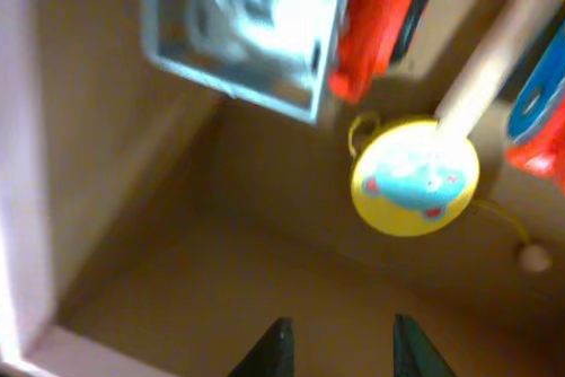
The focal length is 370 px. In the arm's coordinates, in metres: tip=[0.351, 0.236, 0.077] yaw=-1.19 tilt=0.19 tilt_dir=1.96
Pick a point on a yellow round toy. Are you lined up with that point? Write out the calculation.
Yellow round toy: pixel (415, 176)
Spot straight below the gripper: (362, 226)
Error right in the picture ~ 0.019 m
Error up in the picture ~ 0.023 m
Picture right, in the arm's axes = (cos(yaw), sin(yaw)) = (cos(-1.19), sin(-1.19)) = (0.372, -0.928)
Picture up, in the arm's axes = (-sin(yaw), cos(yaw)) = (0.928, 0.372)
Move = error right * picture right + error up * picture up = 0.019 * (0.372, -0.928) + 0.023 * (0.928, 0.372) = (0.028, -0.009) m
Target = tip + move = (0.351, 0.236) + (0.028, -0.009) = (0.379, 0.227) m
Distance to move = sqrt(0.028**2 + (-0.009)**2) = 0.029 m
Lined up (within 0.02 m)? 0.029 >= 0.02, so no
